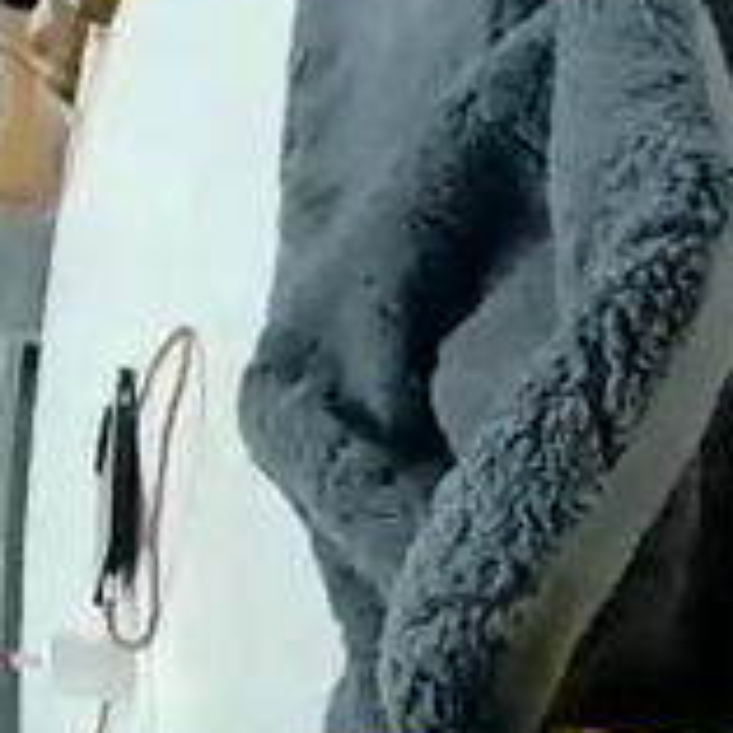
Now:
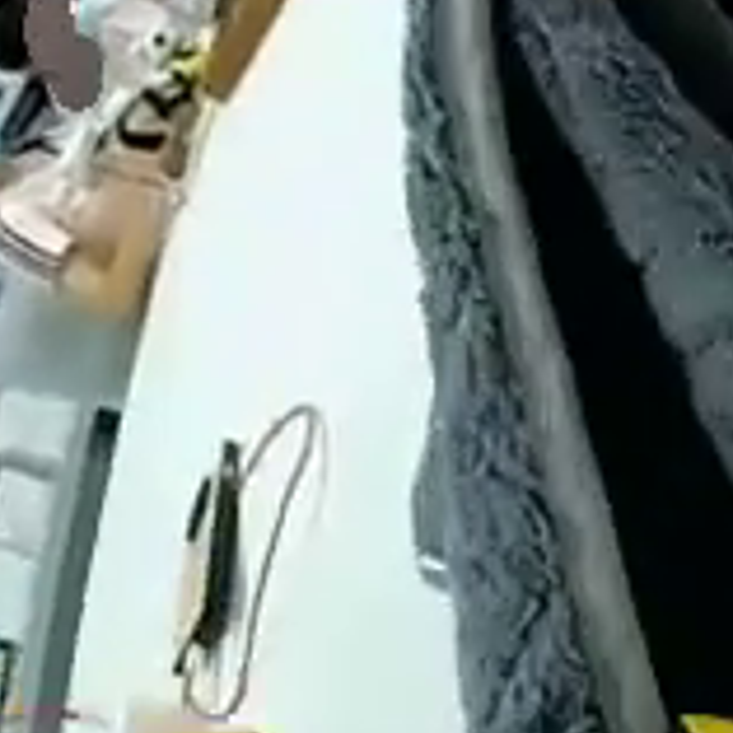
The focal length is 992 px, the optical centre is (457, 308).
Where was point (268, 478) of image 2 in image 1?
[157, 402]
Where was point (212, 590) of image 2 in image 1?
[119, 518]
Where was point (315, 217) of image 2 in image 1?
[184, 137]
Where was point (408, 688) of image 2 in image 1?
[285, 602]
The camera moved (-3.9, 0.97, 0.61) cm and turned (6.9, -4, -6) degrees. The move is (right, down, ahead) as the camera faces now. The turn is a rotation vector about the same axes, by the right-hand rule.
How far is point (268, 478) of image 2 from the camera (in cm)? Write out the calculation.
In image 1: (157, 402)
Lens distortion: too large to triangulate
Depth ~ 62.8 cm
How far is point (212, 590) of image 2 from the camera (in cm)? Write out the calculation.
In image 1: (119, 518)
Lens distortion: too large to triangulate
Depth ~ 59.9 cm
